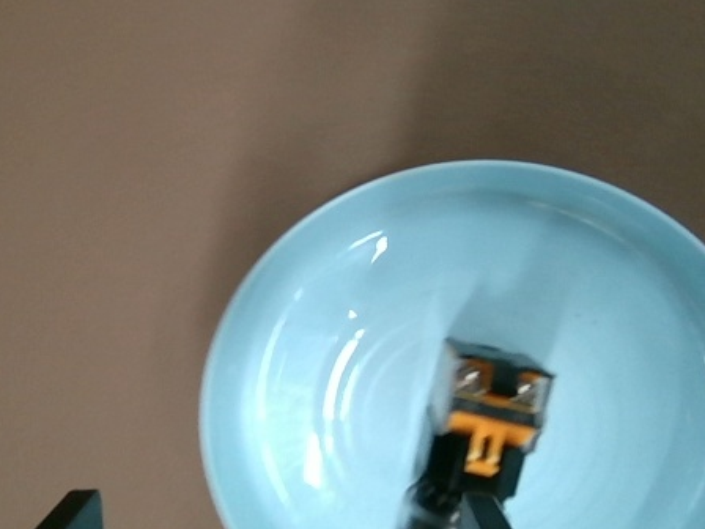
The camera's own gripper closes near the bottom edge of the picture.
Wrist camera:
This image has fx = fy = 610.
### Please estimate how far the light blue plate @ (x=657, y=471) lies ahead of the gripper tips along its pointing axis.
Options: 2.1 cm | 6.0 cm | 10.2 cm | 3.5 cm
3.5 cm

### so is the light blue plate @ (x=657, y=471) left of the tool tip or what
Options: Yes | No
No

